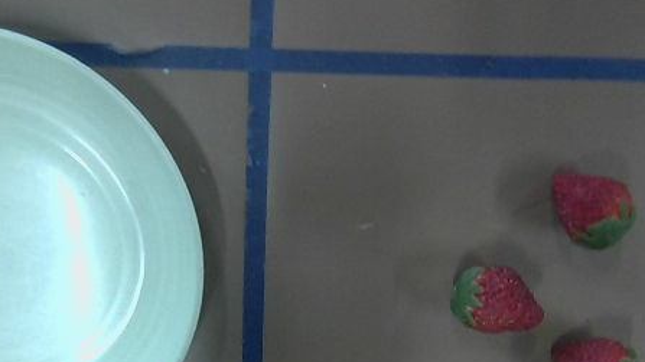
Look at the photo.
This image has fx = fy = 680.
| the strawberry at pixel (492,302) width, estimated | 0.04 m |
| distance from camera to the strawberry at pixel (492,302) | 0.29 m |
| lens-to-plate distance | 0.30 m |
